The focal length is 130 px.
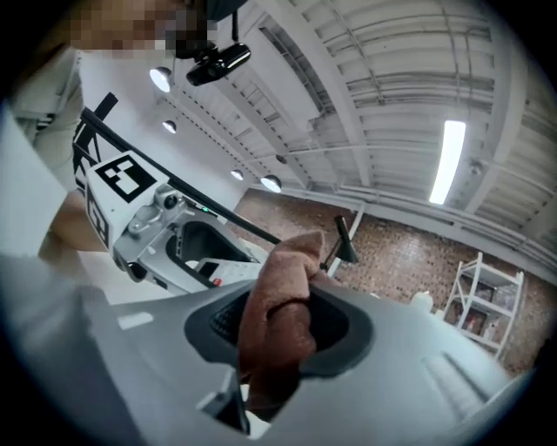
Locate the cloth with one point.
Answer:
(281, 318)

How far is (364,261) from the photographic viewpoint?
2125 millimetres

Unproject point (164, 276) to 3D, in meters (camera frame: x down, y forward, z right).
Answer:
(0.053, 0.089, -0.104)

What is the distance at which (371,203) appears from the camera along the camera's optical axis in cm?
252.4

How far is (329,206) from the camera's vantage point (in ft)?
10.526

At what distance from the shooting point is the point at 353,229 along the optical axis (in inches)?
95.30

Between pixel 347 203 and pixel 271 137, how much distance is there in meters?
2.337

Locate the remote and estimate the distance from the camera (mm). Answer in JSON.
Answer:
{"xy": [212, 268], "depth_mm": 151}

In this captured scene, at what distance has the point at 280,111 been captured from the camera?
1.825m

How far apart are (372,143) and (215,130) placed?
4.284 metres

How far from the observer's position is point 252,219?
5.030m

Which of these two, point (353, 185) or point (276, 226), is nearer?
point (353, 185)

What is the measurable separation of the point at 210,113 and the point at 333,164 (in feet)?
12.780

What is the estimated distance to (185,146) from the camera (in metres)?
4.140

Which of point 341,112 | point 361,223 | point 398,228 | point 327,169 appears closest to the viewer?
point 341,112

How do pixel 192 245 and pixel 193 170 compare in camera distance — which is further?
pixel 193 170

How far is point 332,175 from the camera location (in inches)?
110.04

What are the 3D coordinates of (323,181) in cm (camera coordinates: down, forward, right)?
(-100.4, 351.9, 120.5)

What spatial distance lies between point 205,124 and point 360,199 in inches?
189.88
